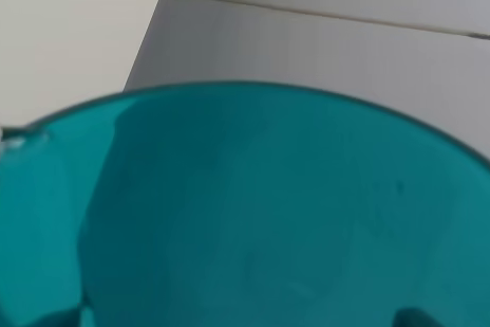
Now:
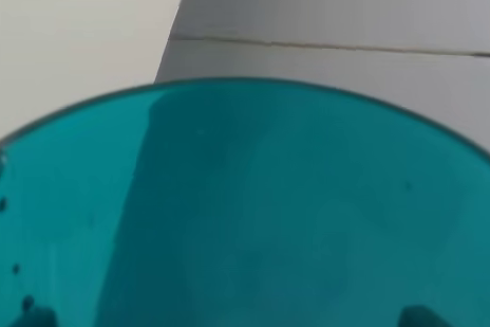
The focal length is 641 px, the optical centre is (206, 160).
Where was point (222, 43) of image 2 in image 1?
[213, 3]
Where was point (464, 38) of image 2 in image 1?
[461, 17]
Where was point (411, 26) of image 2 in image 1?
[408, 1]
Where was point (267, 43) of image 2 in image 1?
[260, 6]
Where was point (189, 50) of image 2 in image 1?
[179, 6]
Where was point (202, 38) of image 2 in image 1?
out of view
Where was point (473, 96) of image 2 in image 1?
[465, 77]
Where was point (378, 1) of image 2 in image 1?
out of view
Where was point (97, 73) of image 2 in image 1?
[87, 16]
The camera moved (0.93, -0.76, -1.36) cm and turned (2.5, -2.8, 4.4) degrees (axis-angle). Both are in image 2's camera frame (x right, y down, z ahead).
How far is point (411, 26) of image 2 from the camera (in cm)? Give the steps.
Match in image 1: (408, 1)
Lens distortion: small
With the camera's turn undone = (408, 1) rotated by (-2.5, 2.8, -4.4) degrees = (429, 12)
Parallax in x = 429 - 411 = 18 px
Pixels from centre = 429 - 206 = 223 px
Depth = (focal length × move right - pixels from centre × move ahead) / parallax = (641 × 0.93 - 223 × (-1.36)) / 18 = (596.13 - (-303.28)) / 18 = 899.41 / 18 = 50.0 cm
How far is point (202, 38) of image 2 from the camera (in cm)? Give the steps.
Match in image 1: out of view, so can't triangulate
Estimated depth ≈ 54.3 cm
